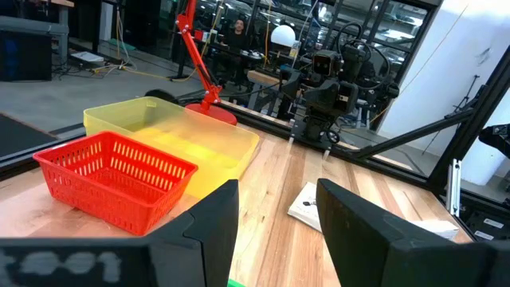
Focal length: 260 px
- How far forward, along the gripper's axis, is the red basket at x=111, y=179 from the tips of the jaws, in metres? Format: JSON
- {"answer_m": 0.229}
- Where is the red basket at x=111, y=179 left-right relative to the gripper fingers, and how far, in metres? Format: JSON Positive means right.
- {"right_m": -0.216}
